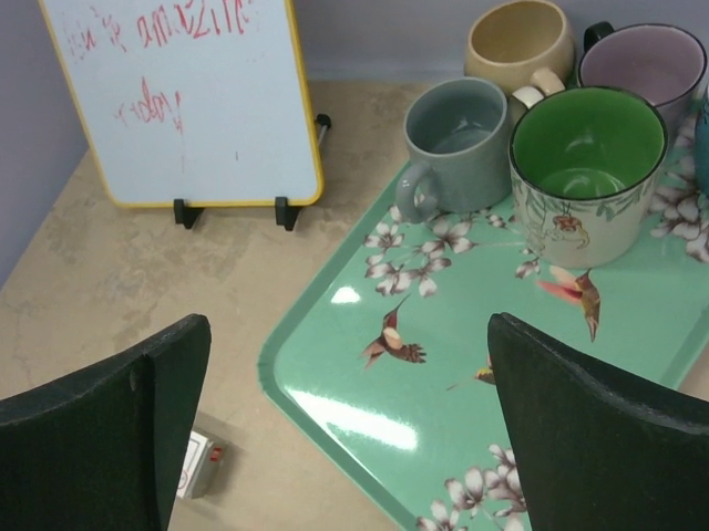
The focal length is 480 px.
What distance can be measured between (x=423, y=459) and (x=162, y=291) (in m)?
0.368

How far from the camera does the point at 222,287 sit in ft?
1.804

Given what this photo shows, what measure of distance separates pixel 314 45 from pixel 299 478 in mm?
518

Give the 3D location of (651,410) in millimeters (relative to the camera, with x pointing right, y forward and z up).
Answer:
(46, 74, -23)

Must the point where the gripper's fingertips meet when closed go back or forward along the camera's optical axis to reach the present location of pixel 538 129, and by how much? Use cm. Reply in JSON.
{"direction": "forward", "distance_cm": 22.6}

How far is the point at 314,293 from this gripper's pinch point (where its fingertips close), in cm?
34.2

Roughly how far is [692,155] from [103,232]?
2.273 ft

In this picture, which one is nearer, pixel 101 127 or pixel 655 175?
pixel 655 175

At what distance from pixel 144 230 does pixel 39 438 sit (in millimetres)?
619

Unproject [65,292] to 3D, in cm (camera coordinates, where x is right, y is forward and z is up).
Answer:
(-38.9, 64.2, -3.7)

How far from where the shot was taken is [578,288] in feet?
1.328

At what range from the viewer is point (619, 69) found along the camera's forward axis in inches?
15.91

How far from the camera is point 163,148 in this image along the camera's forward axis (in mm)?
569

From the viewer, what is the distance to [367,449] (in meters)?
0.411

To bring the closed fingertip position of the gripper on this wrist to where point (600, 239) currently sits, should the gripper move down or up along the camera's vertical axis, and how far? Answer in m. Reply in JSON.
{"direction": "up", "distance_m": 0.037}

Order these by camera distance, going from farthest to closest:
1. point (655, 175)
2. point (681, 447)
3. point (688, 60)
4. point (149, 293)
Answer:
point (149, 293) > point (688, 60) > point (655, 175) > point (681, 447)

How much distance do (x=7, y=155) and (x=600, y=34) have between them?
777mm

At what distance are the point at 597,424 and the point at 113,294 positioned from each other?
63.0 cm

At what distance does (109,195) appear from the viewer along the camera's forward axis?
2.141ft

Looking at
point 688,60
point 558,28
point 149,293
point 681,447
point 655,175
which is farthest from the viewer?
point 149,293

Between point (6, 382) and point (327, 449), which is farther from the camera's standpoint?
point (6, 382)

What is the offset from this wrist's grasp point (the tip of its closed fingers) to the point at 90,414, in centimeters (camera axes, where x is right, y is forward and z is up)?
(-4.3, -6.8, -0.8)

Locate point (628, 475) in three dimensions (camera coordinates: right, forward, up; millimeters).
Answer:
(43, 74, -33)

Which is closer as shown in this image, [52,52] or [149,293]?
[149,293]

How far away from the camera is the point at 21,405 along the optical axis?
0.078 meters

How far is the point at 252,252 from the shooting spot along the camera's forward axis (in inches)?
21.81

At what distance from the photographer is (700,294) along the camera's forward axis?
37.0cm
